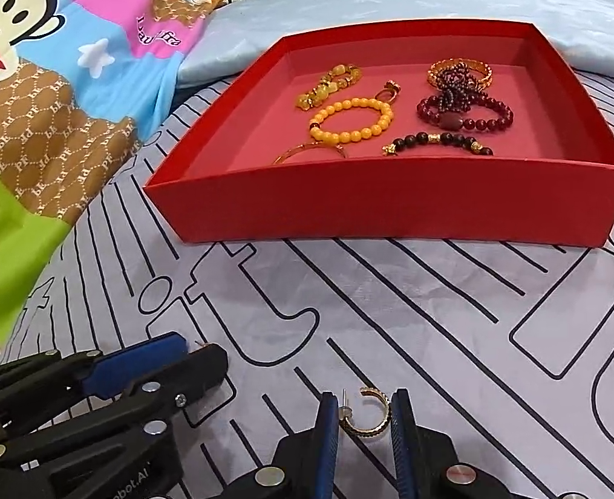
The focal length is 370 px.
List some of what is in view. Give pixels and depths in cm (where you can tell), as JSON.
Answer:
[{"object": "red tray", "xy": [394, 202], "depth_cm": 16.2}, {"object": "cartoon quilt", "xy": [1, 57]}]

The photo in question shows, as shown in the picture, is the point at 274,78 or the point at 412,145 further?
the point at 274,78

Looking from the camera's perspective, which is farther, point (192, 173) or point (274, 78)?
point (274, 78)

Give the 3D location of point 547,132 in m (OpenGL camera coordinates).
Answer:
(0.160, 0.089, -0.212)

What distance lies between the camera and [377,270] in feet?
0.58

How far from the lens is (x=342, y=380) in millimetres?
147

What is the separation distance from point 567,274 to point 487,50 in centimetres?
25.0

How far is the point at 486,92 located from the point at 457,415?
0.26 m

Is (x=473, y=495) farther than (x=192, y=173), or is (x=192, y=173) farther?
(x=192, y=173)

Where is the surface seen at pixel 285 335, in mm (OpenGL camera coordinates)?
(-10, -39, -169)

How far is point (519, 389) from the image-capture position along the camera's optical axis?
11.9 cm

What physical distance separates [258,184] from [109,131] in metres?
0.34

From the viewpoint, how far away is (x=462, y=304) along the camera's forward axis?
0.15 m

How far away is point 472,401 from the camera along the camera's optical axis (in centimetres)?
12.3

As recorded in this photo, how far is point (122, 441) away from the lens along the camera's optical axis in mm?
85

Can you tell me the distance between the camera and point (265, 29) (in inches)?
16.58

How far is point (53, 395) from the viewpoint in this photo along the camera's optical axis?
0.417ft

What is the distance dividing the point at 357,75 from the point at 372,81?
17 millimetres
